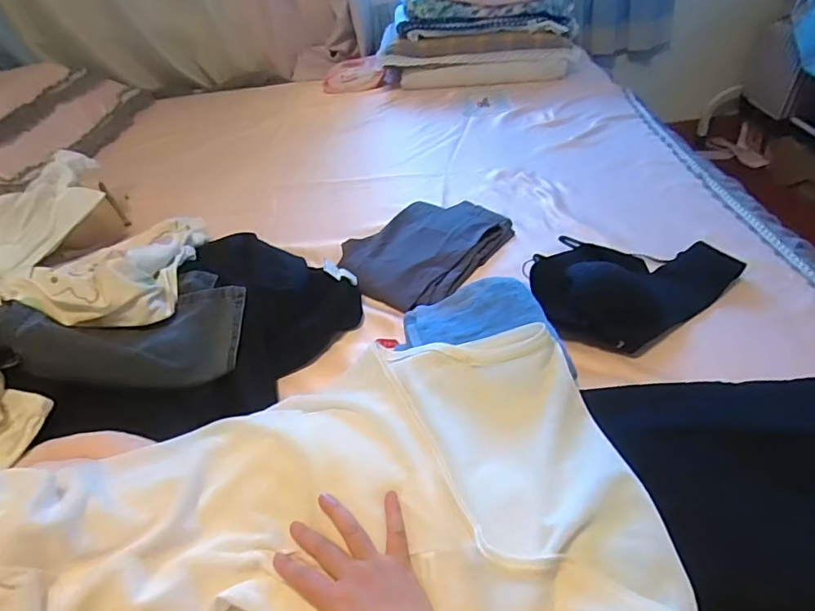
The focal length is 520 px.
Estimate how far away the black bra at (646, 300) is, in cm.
72.0
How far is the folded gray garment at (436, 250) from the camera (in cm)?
86.1
